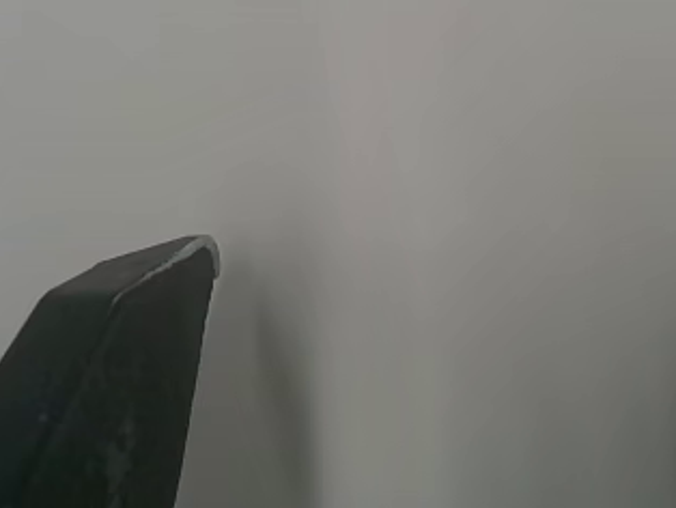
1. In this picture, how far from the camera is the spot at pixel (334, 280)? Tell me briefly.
Close to 106 millimeters.
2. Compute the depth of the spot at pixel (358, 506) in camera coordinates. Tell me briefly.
About 100 millimeters.
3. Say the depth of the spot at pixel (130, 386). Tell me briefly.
About 77 millimeters from the camera.
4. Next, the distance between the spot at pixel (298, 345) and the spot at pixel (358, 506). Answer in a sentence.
They're about 20 millimeters apart.
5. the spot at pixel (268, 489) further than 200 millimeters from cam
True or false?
false
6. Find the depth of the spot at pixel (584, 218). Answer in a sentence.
It's about 101 millimeters away.
